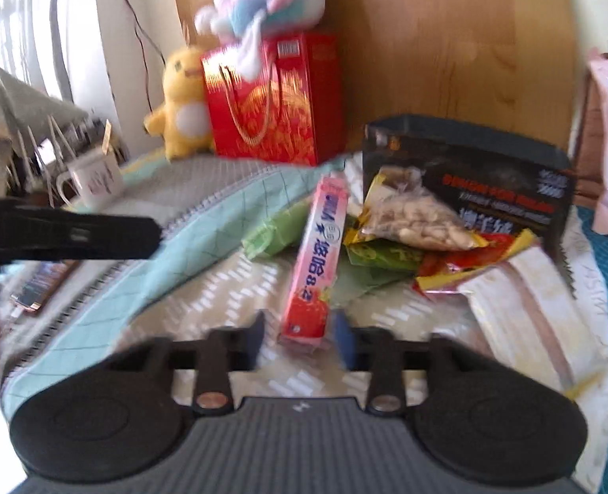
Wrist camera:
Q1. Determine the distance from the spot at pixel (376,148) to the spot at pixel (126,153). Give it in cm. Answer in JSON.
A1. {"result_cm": 69.5}

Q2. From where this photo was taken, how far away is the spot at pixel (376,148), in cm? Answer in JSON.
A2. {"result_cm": 26.0}

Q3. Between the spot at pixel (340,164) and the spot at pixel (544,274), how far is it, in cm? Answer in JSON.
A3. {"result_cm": 32.1}

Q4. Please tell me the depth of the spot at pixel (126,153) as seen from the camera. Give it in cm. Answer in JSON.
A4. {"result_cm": 66.0}

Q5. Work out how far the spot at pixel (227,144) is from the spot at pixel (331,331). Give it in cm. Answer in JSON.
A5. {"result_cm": 41.4}

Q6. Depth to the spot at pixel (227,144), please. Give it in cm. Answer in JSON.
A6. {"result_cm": 48.4}

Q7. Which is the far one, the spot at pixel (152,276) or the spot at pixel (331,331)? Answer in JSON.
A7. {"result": "spot at pixel (152,276)"}

